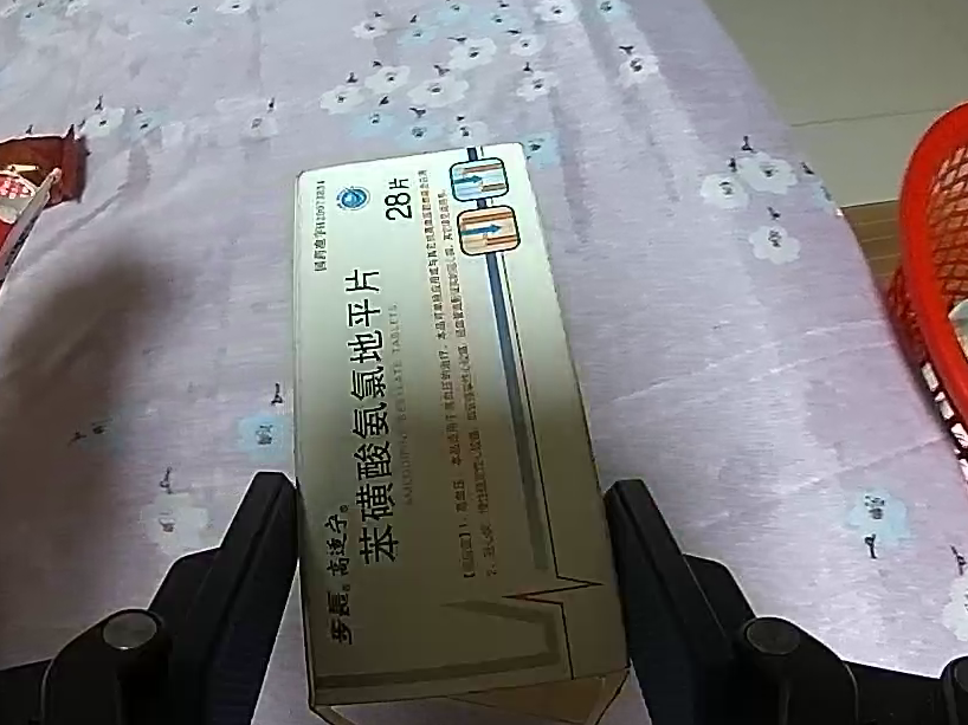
1. How much jaw opening does the cardboard box at (456, 542) require?
A) 4.9 cm B) 9.5 cm
A) 4.9 cm
2. What's the depth to the cardboard box at (456, 542)?
A) 11.0 cm B) 6.2 cm
A) 11.0 cm
